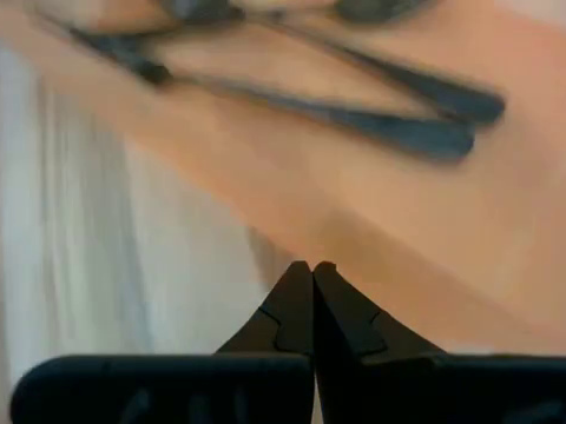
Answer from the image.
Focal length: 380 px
Pixel 341,159 — depth? Approx. 161 mm
Given pixel 535,328 and pixel 15,187, return the one closer to the camera. Pixel 535,328
From where this photo was taken, how far away is pixel 442,54? Approx. 184 mm
Need depth of pixel 289,137 from the camera. Approx. 167 mm
Depth estimate for pixel 280,77, please. Approx. 183 mm
please estimate depth for pixel 494,52 Approx. 183 mm
Distance from pixel 535,328 to pixel 289,137? Approx. 116 mm
how far between pixel 341,159 and pixel 280,77 Approx. 55 mm
